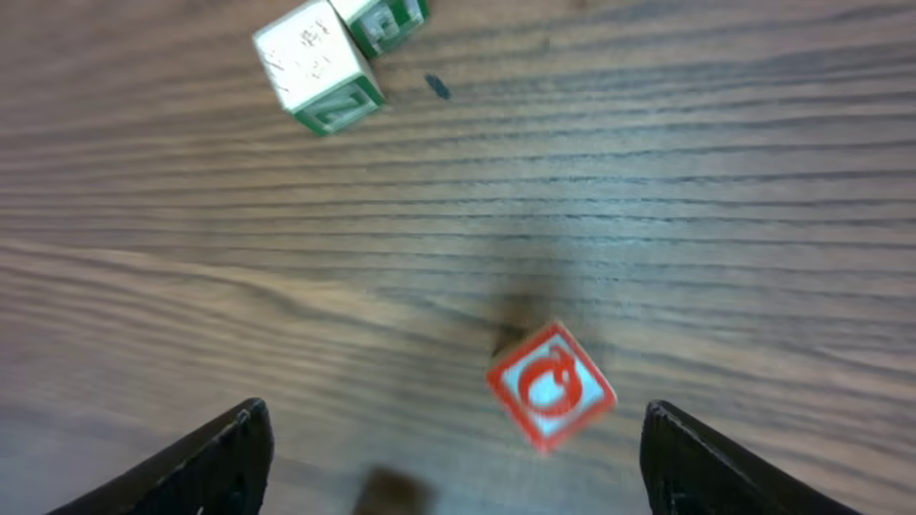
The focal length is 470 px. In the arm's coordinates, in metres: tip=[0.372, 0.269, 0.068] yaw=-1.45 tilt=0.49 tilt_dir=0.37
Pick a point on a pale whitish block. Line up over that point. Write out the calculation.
Pale whitish block: pixel (319, 72)
Going straight down, the gripper lands at: (483, 358)
Offset right in the picture ≈ -0.054 m
Offset up in the picture ≈ 0.100 m
Picture right, in the arm's axes = (cos(yaw), sin(yaw)) = (cos(-1.45), sin(-1.45)) = (0.121, -0.993)
Picture up, in the arm's axes = (-sin(yaw), cos(yaw)) = (0.993, 0.121)
Move = offset right * picture right + offset up * picture up = -0.054 * (0.121, -0.993) + 0.100 * (0.993, 0.121) = (0.093, 0.066) m
New position = tip + move = (0.372, 0.269) + (0.093, 0.066) = (0.465, 0.335) m
Length of the move = sqrt(0.093^2 + 0.066^2) = 0.114 m
Lined up before the move (within 0.02 m)? 0.114 >= 0.02, so no
